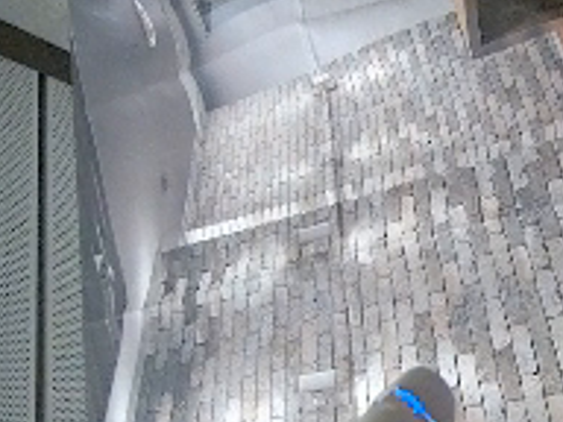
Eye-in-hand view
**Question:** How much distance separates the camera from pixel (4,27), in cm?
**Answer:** 179.3 cm from the camera.

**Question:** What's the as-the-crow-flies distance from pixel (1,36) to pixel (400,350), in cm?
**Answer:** ~144.1 cm

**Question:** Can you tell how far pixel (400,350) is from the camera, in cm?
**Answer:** About 57.8 cm from the camera.

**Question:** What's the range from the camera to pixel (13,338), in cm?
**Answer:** Pixel (13,338) sits about 159.0 cm away.

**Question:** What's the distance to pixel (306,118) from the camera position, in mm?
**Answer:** It's 694 mm away.

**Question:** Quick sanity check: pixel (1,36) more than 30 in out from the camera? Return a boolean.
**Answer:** True

